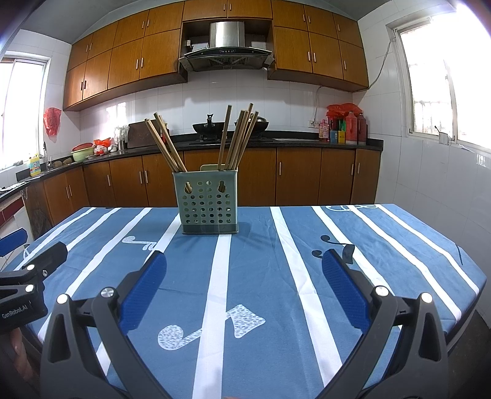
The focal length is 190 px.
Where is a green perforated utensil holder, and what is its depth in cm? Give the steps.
Position in the image: (207, 208)
Opposite edges: (177, 200), (236, 199)
Apparent size = √((236 - 177)² + (200 - 199)²) = 59 px
True size ≈ 12.8 cm
Depth = focal length × true size / apparent size = 190 × 12.8 / 59 = 41.2 cm
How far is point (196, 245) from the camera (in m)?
0.38
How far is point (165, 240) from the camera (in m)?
0.39
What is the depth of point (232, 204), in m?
0.40
